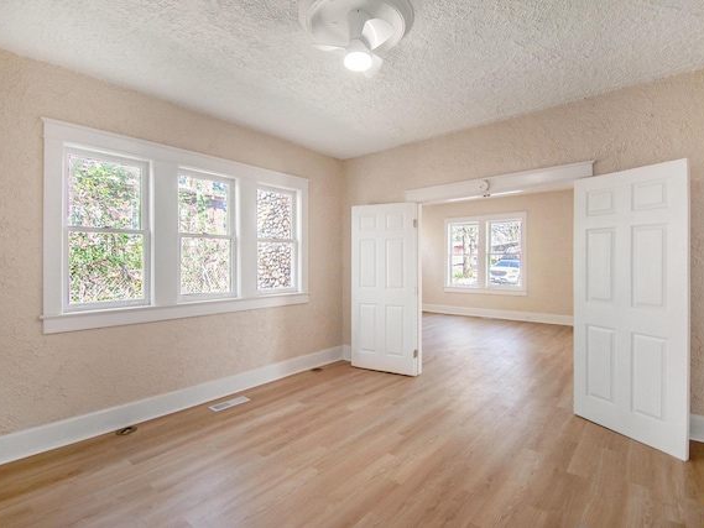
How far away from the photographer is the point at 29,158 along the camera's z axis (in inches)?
102

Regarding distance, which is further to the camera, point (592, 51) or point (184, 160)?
point (184, 160)

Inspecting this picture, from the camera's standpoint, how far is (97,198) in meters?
2.94

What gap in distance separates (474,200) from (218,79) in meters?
6.84

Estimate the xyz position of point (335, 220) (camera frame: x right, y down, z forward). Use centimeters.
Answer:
(-22, -62, 490)

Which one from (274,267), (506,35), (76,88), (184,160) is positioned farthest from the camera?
(274,267)

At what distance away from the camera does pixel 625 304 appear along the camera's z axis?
2649 millimetres

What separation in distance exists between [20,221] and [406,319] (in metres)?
3.60

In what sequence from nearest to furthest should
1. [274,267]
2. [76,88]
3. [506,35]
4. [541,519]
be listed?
[541,519]
[506,35]
[76,88]
[274,267]

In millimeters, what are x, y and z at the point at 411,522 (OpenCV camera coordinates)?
(314, 1354, 1783)

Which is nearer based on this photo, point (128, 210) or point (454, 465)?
point (454, 465)

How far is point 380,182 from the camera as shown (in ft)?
15.0

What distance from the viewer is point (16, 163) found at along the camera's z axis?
8.31ft

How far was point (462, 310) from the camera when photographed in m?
8.59

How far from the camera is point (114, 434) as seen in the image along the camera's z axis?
2.82m

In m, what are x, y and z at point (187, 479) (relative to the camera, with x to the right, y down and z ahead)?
(-1.04, 1.37, 2.22)

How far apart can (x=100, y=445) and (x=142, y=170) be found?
89.5 inches

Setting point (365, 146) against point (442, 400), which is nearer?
point (442, 400)

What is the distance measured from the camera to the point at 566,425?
9.19ft

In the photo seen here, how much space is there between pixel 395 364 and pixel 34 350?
11.0 ft

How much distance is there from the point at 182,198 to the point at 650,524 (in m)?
4.14

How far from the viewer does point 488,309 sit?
8141mm

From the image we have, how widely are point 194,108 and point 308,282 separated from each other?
2.31 metres
